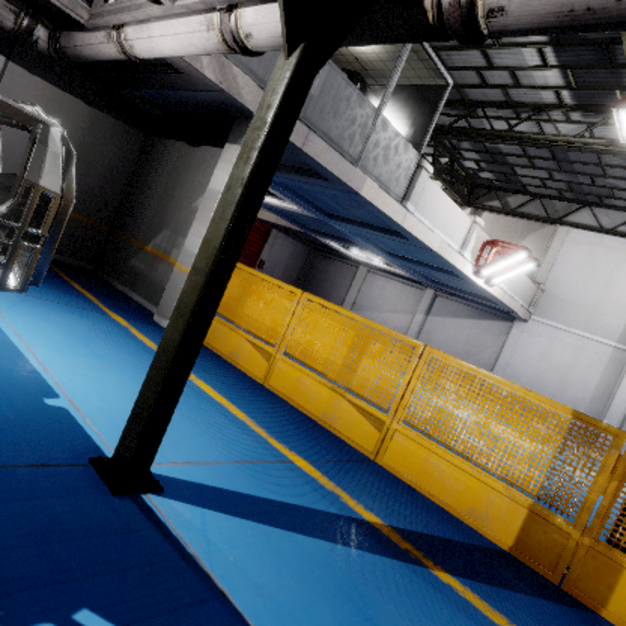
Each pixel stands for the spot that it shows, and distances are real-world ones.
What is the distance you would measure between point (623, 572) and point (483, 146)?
56.5 ft

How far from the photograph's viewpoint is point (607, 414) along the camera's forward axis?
18.8 meters

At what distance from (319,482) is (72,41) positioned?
6.14 metres

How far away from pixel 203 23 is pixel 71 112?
6479 millimetres

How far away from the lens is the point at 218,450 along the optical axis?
161 inches

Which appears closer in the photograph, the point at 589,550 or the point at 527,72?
the point at 589,550

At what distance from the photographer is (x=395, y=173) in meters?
10.9

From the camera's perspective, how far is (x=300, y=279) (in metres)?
28.4

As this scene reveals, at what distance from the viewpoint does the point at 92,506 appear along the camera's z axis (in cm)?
257

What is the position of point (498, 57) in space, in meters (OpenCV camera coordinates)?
(4.85, -6.83, 13.25)

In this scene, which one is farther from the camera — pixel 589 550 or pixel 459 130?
pixel 459 130

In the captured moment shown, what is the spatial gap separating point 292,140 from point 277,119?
5778 millimetres

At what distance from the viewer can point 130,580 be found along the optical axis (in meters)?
2.20

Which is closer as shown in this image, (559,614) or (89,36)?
(559,614)

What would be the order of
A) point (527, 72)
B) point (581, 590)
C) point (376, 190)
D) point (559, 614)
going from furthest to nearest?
point (527, 72), point (376, 190), point (581, 590), point (559, 614)

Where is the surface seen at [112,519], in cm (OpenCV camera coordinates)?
(-110, 112, 254)

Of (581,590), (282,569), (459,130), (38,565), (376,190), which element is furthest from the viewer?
(459,130)

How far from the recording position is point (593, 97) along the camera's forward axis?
1357 centimetres

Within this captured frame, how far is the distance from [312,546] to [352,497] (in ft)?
4.07

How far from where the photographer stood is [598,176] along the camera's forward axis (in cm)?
1805

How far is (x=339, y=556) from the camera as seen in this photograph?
336 centimetres

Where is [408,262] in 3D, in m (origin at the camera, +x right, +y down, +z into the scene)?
(3.29, -1.85, 17.71)

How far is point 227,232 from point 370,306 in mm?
23021
